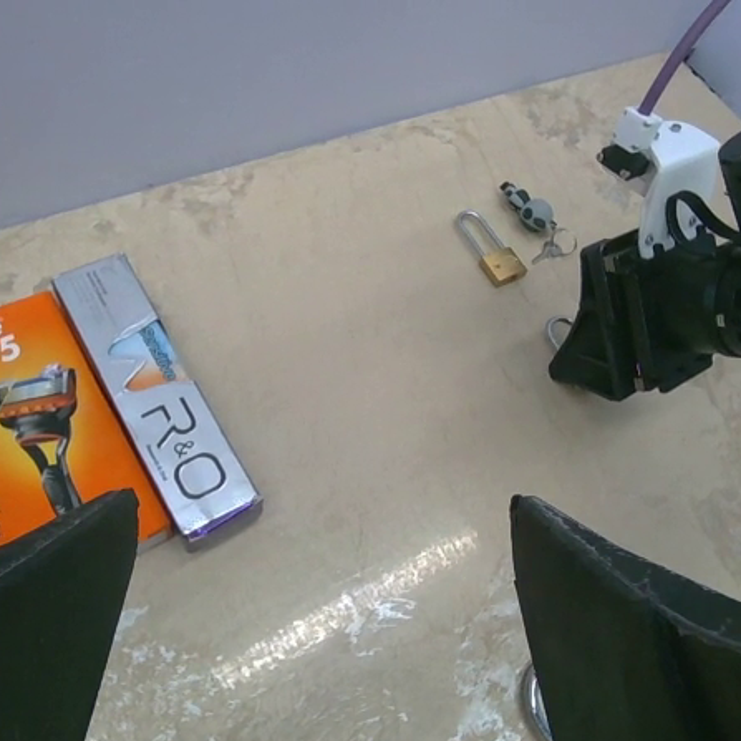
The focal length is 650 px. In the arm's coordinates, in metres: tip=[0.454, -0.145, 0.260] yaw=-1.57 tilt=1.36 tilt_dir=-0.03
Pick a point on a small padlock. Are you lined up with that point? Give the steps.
Small padlock: at (499, 264)
Spot straight below the gripper: (269, 661)
Offset right in the picture ≈ 0.161 m
Offset up in the picture ≈ 0.295 m
Picture right, in the arm's axes = (cos(yaw), sin(yaw)) = (cos(-1.57), sin(-1.57)) = (0.001, -1.000)
Picture up, in the arm's axes = (-sin(yaw), cos(yaw)) = (1.000, 0.001)
Move = offset right * picture right + offset up * picture up = 0.161 * (0.001, -1.000) + 0.295 * (1.000, 0.001) = (0.295, -0.161) m
Target = tip + move = (0.454, -0.145) + (0.295, -0.161) = (0.749, -0.306) m
Distance to move = sqrt(0.295^2 + (-0.161)^2) = 0.336 m
Lined up (within 0.02 m)? 0.336 >= 0.02, so no
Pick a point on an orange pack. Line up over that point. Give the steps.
Orange pack: at (17, 430)
Spot straight below the gripper: (269, 661)
Offset right in the picture ≈ -0.152 m
Offset up in the picture ≈ 0.115 m
Picture right, in the arm's axes = (cos(yaw), sin(yaw)) = (cos(-1.57), sin(-1.57)) = (0.001, -1.000)
Picture up, in the arm's axes = (-sin(yaw), cos(yaw)) = (1.000, 0.001)
Move = offset right * picture right + offset up * picture up = -0.152 * (0.001, -1.000) + 0.115 * (1.000, 0.001) = (0.115, 0.152) m
Target = tip + move = (0.454, -0.145) + (0.115, 0.152) = (0.569, 0.007) m
Distance to move = sqrt(0.115^2 + 0.152^2) = 0.191 m
Already lined up (within 0.02 m)? 0.191 >= 0.02, so no
